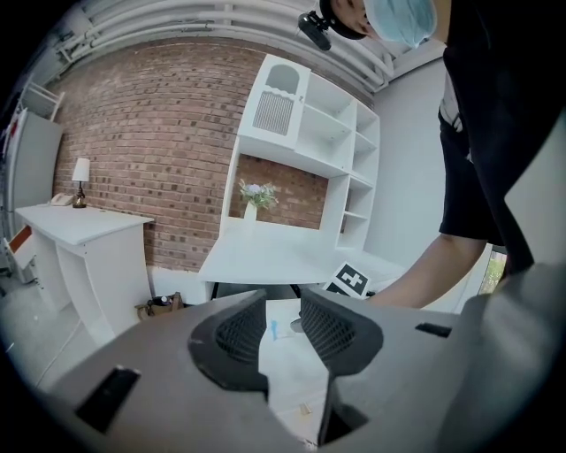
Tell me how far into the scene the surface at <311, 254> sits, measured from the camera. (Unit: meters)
0.643
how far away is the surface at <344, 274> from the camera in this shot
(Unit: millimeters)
217
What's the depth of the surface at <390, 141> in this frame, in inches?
41.3
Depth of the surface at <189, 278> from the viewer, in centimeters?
85.9
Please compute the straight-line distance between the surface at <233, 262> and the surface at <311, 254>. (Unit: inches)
15.0
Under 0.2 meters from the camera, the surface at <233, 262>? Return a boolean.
False
